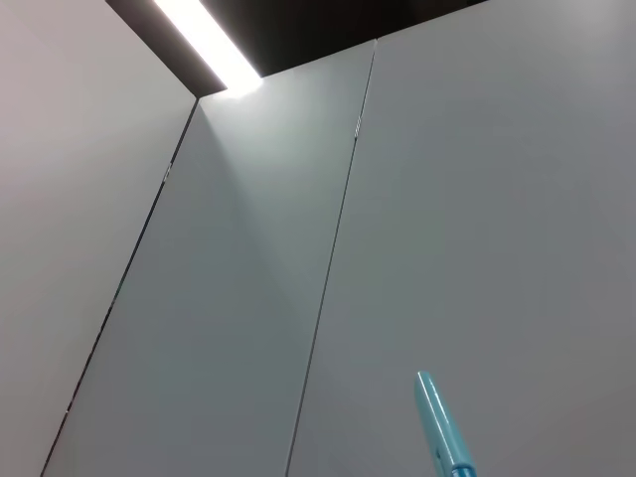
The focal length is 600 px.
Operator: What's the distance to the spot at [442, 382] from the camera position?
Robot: 0.605 m
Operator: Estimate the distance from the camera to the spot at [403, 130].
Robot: 0.860 m
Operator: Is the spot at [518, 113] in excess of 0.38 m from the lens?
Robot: Yes
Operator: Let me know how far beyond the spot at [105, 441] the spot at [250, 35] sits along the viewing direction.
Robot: 1.790 m
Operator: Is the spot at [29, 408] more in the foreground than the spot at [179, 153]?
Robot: Yes
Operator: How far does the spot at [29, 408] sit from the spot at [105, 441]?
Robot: 0.123 m
